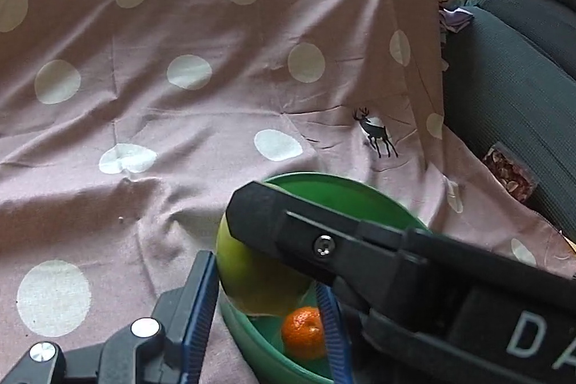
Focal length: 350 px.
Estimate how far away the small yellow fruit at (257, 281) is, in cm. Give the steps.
Physical size ≈ 3.1 cm
Opposite edges: (215, 250), (294, 308)
Size in the image = √((294 - 215)² + (308 - 250)²) = 98 px
Distance from the camera = focal length · physical size / size in the image = 350 · 3.1 / 98 = 11.1 cm
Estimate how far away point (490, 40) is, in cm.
67.7
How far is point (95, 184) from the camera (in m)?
0.29
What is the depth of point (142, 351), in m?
0.07
